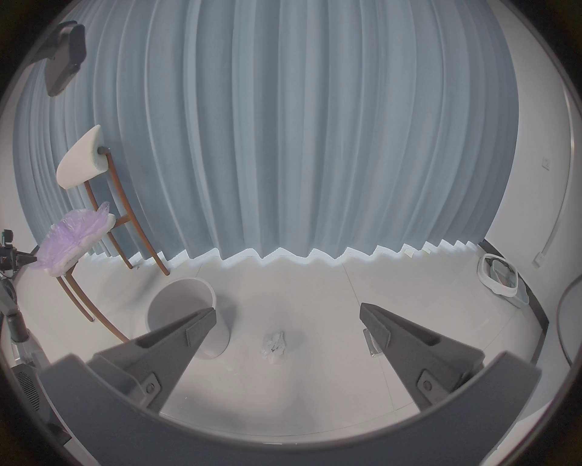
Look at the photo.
What's the as-the-crow-flies distance from pixel (152, 271) to pixel (224, 322)? (in millimetres) Reply in plain English. 613 mm or so.
What's the as-the-crow-flies distance from pixel (309, 350) to pixel (420, 162)? (in millimetres) Reply in plain English. 862 mm or so.
What's the as-the-crow-flies distance from pixel (235, 311) to pixel (301, 154)? (in millimetres) Reply in plain English. 653 mm or so.
Guess how far pixel (428, 175) is from the lens. (in millimetres) Reply in plain English. Approximately 545 mm.
How far back from the lens is pixel (235, 311)? (in millimetres) Reply in plain English. Pixel (235, 311) sits about 563 mm away.
